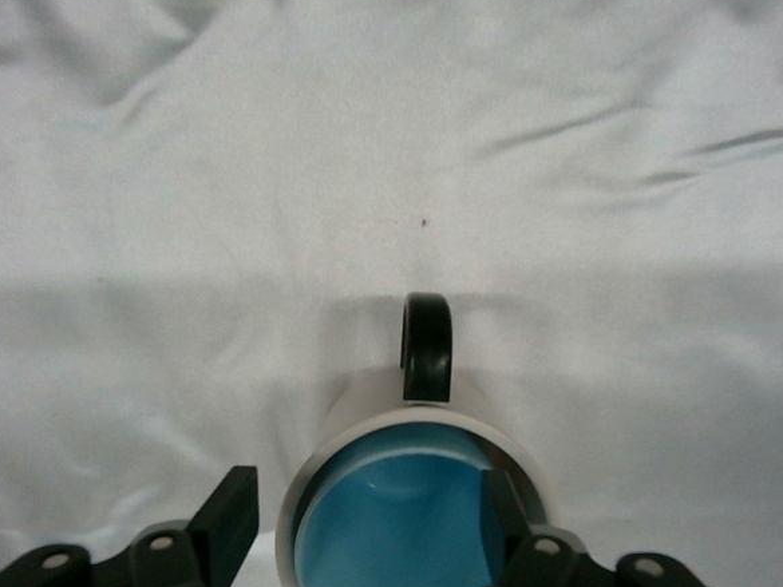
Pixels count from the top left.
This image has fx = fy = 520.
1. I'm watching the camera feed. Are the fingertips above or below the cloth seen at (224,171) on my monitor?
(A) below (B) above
A
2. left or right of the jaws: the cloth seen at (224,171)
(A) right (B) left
B
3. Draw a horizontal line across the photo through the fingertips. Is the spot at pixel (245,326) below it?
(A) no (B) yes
A
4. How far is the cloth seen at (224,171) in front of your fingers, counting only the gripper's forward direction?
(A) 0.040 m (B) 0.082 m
B
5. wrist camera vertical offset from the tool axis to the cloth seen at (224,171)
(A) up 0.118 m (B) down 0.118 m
A
